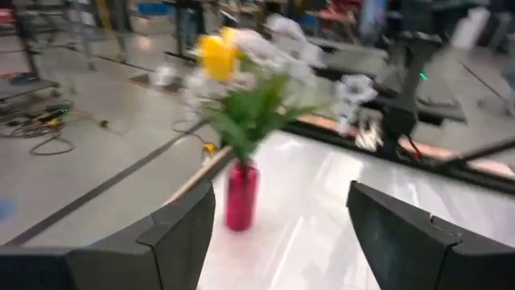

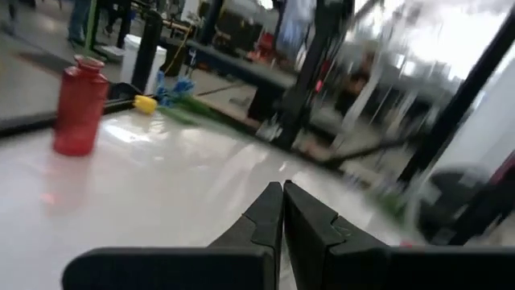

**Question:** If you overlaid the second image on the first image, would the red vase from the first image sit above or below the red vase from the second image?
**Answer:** below

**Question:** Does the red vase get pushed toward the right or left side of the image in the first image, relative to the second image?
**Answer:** right

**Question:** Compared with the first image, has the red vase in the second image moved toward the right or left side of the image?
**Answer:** left

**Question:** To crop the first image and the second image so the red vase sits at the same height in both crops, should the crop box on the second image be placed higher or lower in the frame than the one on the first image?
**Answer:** higher

